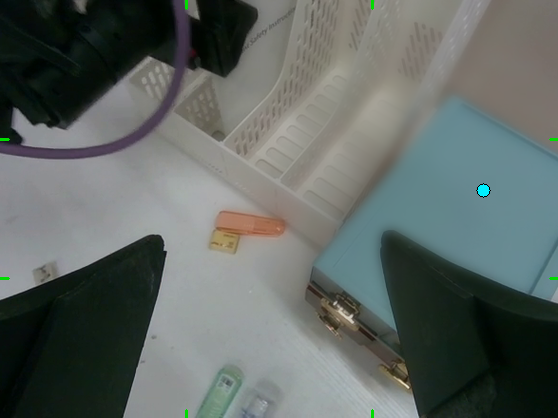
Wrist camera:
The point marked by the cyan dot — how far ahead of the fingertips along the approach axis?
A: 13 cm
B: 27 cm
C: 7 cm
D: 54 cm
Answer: A
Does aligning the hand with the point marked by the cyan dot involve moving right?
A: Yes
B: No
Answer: A
